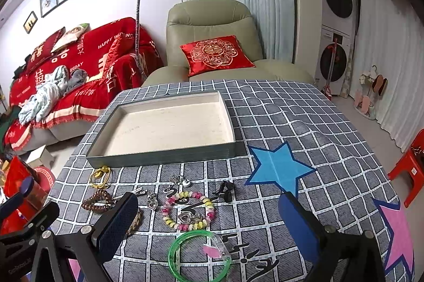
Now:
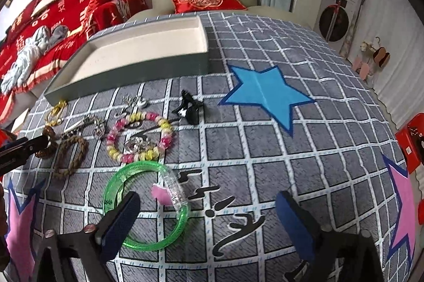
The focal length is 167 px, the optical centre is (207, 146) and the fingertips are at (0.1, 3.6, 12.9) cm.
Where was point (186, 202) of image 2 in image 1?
[229, 255]
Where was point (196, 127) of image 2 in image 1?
[230, 203]
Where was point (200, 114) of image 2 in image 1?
[232, 193]
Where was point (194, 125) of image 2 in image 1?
[228, 202]
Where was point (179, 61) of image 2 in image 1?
[212, 149]
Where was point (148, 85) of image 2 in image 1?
[187, 166]
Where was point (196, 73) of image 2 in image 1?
[225, 156]
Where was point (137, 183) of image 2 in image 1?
[191, 244]
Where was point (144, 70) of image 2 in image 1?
[183, 154]
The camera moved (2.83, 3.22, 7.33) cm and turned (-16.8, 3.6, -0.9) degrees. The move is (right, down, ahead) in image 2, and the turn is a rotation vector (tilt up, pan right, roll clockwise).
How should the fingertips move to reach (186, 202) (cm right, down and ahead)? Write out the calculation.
Match in image 1: (229, 255)
Lens distortion: too large to triangulate
Depth by eye ~ 11.5 cm
Right of the camera ~ -1.5 cm
Down from the camera ~ 4.1 cm
From the fingertips = (right, down, depth) - fingertips = (-1.5, 4.1, 11.5) - (0.1, 3.6, 12.9) = (-1.6, 0.5, -1.4) cm
If I closed now, would that point be between the fingertips? yes
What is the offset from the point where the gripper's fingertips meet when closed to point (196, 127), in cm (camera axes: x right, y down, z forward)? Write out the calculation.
Match in image 1: (230, 203)
Lens distortion: too large to triangulate
Depth by eye ~ 16.6 cm
Right of the camera = (x - centre x) * depth / focal length = (196 - 207) * 16.6 / 167 = -1.1 cm
Down from the camera = (y - centre y) * depth / focal length = (127 - 146) * 16.6 / 167 = -1.9 cm
From the fingertips = (right, down, depth) - fingertips = (-1.1, -1.9, 16.6) - (0.1, 3.6, 12.9) = (-1.2, -5.5, 3.7) cm
If I closed now, would that point be between the fingertips? no
